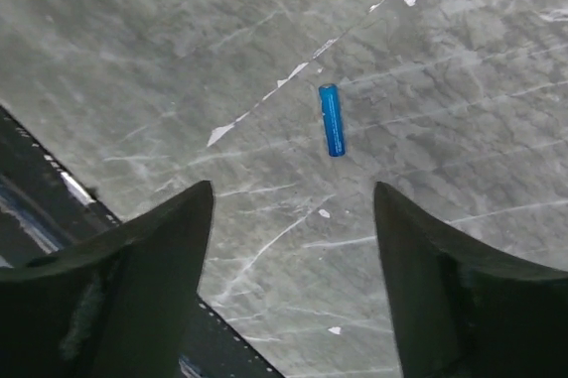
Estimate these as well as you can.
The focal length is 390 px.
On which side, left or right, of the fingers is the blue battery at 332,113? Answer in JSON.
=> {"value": "right"}
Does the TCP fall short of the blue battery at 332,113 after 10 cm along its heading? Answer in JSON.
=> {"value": false}
